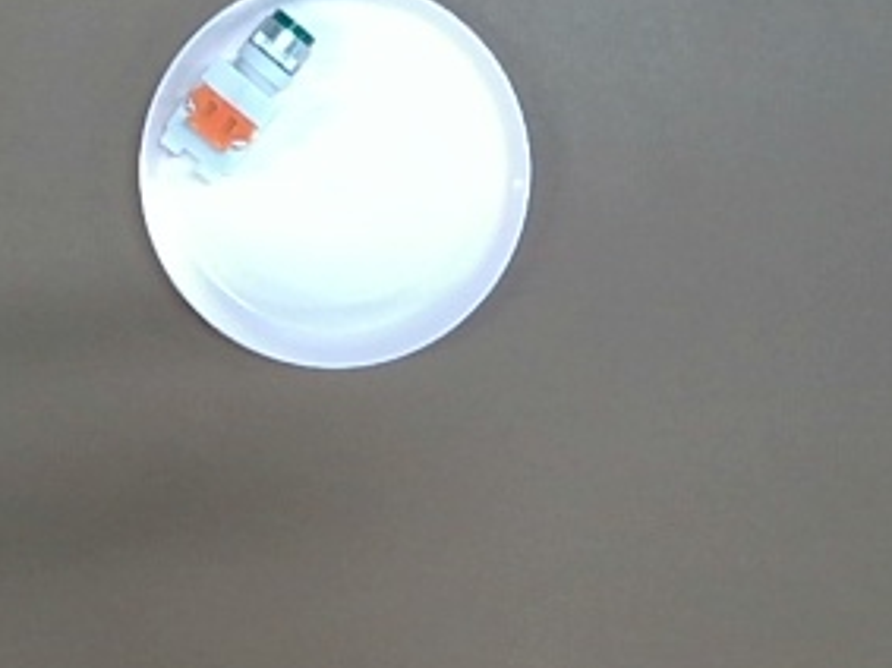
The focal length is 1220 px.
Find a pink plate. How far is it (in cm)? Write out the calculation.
Location: (401, 200)
Edge pixels: (140, 173), (531, 173)
Apparent size = 531 - 140 = 391 px
Actual size ≈ 18.5 cm
Distance from the camera = focal length × actual size / apparent size = 1220 × 18.5 / 391 = 57.7 cm
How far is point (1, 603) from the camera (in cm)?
62.3
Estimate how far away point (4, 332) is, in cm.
60.4
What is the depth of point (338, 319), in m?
0.600
